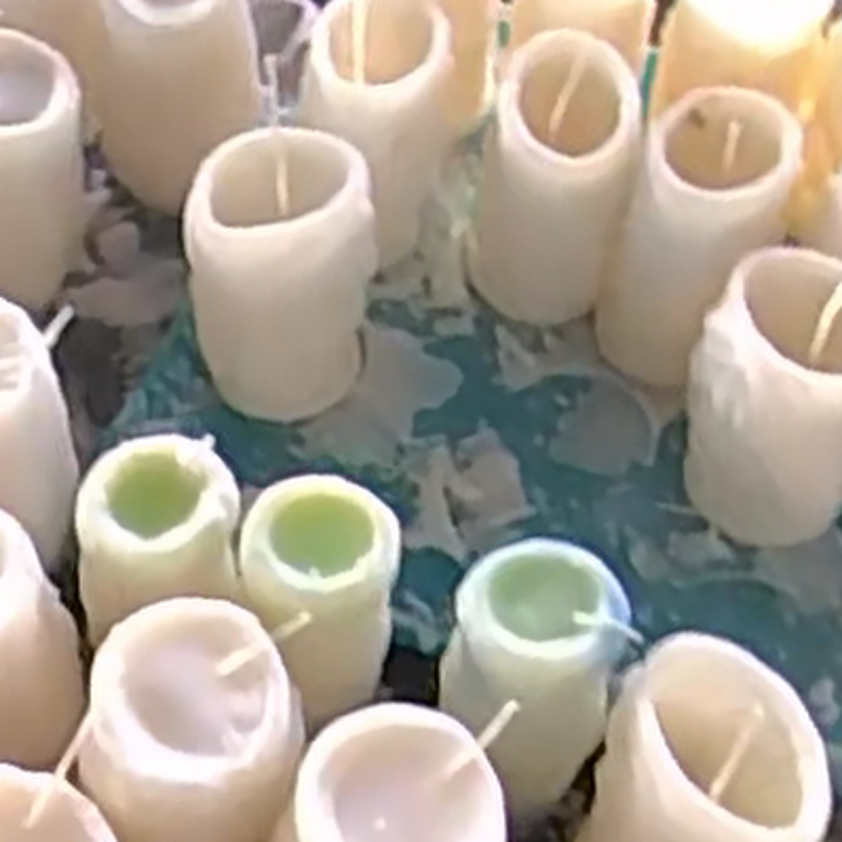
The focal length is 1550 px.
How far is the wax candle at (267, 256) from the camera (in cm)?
61.4
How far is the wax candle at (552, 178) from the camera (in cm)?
63.6
